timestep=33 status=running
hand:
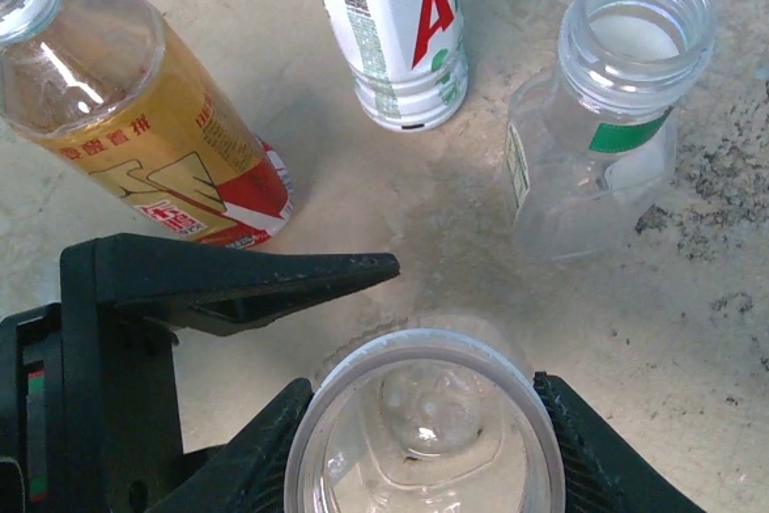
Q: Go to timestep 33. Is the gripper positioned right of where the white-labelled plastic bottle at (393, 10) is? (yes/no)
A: Yes.
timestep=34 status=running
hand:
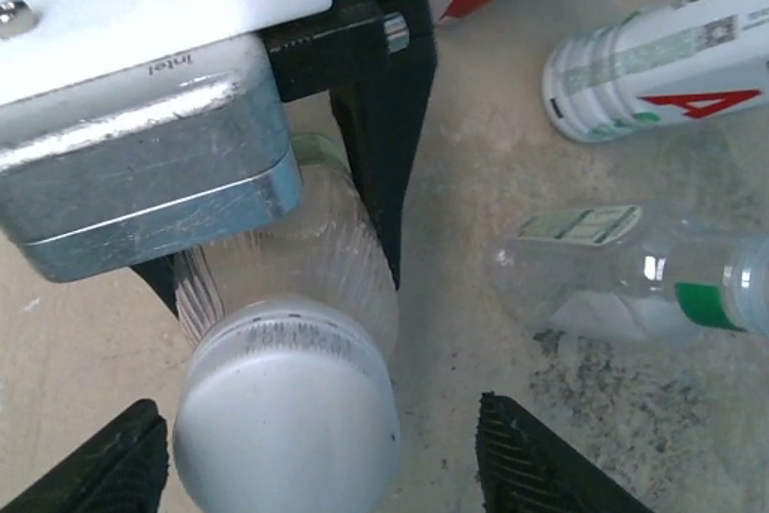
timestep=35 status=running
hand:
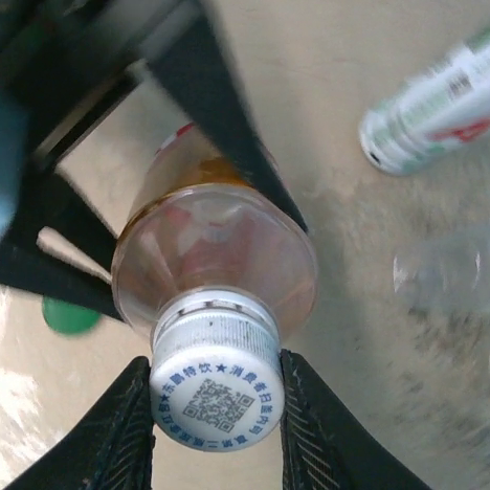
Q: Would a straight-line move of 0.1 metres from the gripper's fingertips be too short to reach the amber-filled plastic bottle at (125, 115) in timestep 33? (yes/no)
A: Yes.
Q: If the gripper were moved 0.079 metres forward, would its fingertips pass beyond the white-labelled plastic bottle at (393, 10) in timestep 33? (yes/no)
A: No.
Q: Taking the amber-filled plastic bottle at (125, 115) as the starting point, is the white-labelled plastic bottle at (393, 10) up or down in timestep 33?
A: Up.
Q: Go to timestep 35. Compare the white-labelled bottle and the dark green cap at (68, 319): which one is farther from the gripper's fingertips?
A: The white-labelled bottle.
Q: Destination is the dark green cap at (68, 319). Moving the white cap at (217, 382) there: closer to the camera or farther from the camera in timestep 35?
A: Farther.
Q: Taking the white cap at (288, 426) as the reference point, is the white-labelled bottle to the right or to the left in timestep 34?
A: Right.
